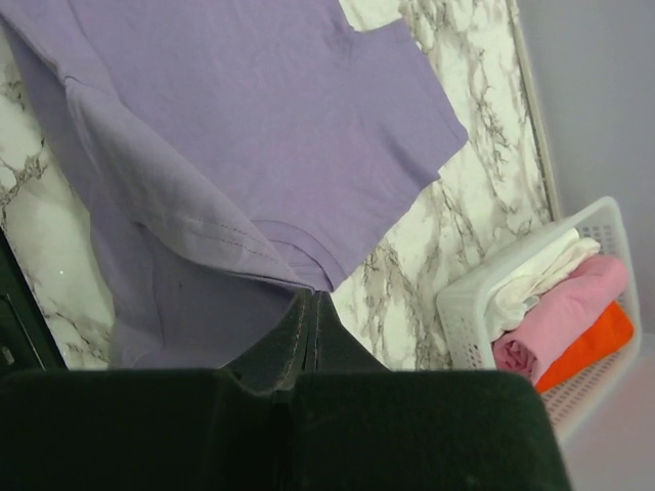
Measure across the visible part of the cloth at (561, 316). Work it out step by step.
Actual size ≈ 7.5 cm
Endpoints: (541, 296), (579, 334)
Size in the image = √((579 - 541)² + (334 - 296)²) = 54 px
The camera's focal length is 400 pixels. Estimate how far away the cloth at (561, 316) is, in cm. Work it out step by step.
Distance = focal length × actual size / size in the image = 400 × 7.5 / 54 = 55.6 cm
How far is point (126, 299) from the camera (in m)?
0.34
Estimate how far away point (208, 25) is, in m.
0.39
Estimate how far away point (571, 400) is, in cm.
57.0
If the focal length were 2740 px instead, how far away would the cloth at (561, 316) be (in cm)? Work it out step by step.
Distance = focal length × actual size / size in the image = 2740 × 7.5 / 54 = 380.6 cm
